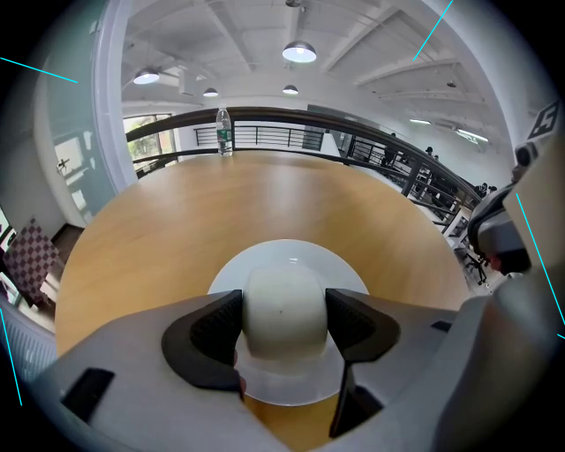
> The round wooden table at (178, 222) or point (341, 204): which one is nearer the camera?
The round wooden table at (178, 222)
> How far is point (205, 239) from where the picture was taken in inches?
~6.3 in
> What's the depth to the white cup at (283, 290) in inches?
~3.0 in
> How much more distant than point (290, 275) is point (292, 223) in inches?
~4.5 in
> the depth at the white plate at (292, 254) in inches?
~5.8 in
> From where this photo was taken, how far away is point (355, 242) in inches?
~7.1 in
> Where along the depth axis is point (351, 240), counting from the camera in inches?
~7.2 in
